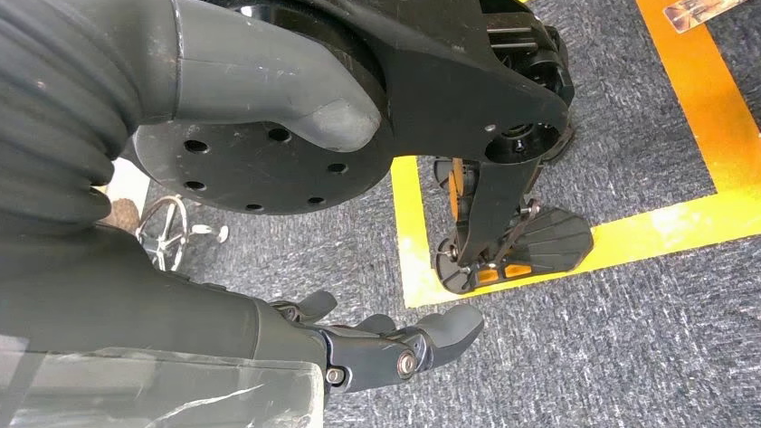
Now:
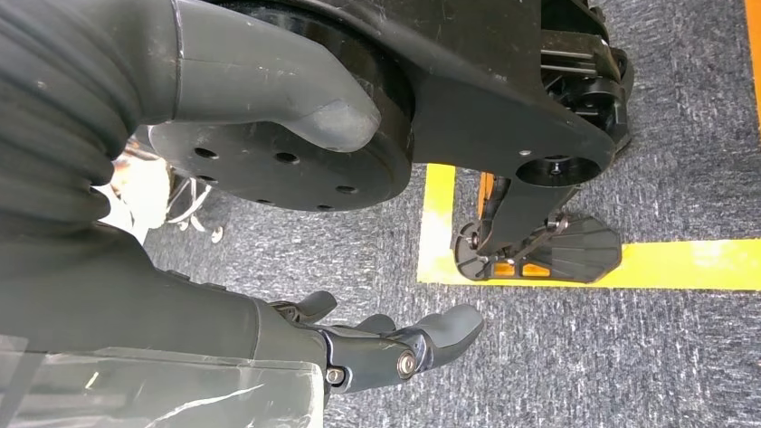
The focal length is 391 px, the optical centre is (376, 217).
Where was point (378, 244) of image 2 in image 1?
[360, 280]
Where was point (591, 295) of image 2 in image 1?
[574, 282]
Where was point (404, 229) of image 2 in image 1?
[383, 259]
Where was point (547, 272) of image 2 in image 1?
[529, 269]
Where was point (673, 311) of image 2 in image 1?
[652, 279]
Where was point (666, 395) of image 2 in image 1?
[668, 362]
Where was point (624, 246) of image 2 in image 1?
[593, 229]
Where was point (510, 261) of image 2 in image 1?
[492, 265]
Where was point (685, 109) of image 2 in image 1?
[613, 97]
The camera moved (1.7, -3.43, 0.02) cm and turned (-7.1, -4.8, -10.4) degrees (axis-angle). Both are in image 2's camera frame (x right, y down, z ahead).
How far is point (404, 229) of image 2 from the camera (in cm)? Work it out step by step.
In image 1: (383, 259)
Lens distortion: small
Without the rotation = (383, 259) rotated by (7.1, 4.8, 10.4) degrees = (412, 214)
Shift in y = 214 - 229 = -15 px
Pixels from centre = 214 - 217 = -3 px
Depth = (focal length * move down - pixels from centre * move ahead) / shift = (391 * (-3.43) - (-3) * 0.02) / (-15) = (-1341.13 - (-0.06)) / (-15) = -1341.07 / (-15) = 89.4 cm
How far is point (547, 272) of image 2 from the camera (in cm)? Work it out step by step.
In image 1: (529, 269)
Lens distortion: small
Without the rotation = (529, 269) rotated by (7.1, 4.8, 10.4) degrees = (558, 252)
Shift in y = 252 - 272 = -20 px
Pixels from centre = 252 - 217 = 35 px
Depth = (focal length * move down - pixels from centre * move ahead) / shift = (391 * (-3.43) - 35 * 0.02) / (-20) = (-1341.13 - 0.7) / (-20) = -1341.83 / (-20) = 67.1 cm
